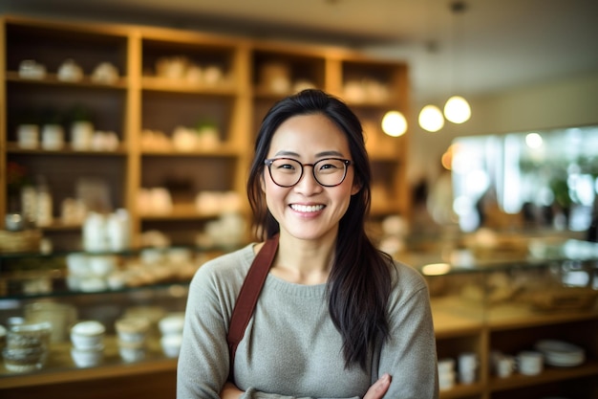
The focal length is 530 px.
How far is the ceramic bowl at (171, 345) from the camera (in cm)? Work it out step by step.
Edge pixels: (171, 334), (171, 358)
Physical size ≈ 9.4 cm
Size in the image = 358 − 334 = 24 px
Depth = focal length × physical size / size in the image = 530 × 9.4 / 24 = 207.6 cm
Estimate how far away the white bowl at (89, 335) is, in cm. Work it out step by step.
Edge pixels: (70, 335), (103, 335)
Physical size ≈ 12.2 cm
Size in the image = 103 − 70 = 33 px
Depth = focal length × physical size / size in the image = 530 × 12.2 / 33 = 195.9 cm
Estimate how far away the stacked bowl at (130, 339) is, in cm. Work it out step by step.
Edge pixels: (132, 316), (132, 362)
Physical size ≈ 17.3 cm
Size in the image = 362 − 316 = 46 px
Depth = focal length × physical size / size in the image = 530 × 17.3 / 46 = 199.3 cm
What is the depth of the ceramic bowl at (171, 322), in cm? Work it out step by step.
Edge pixels: (158, 324), (184, 324)
Physical size ≈ 10.4 cm
Size in the image = 184 − 158 = 26 px
Depth = focal length × physical size / size in the image = 530 × 10.4 / 26 = 212.0 cm
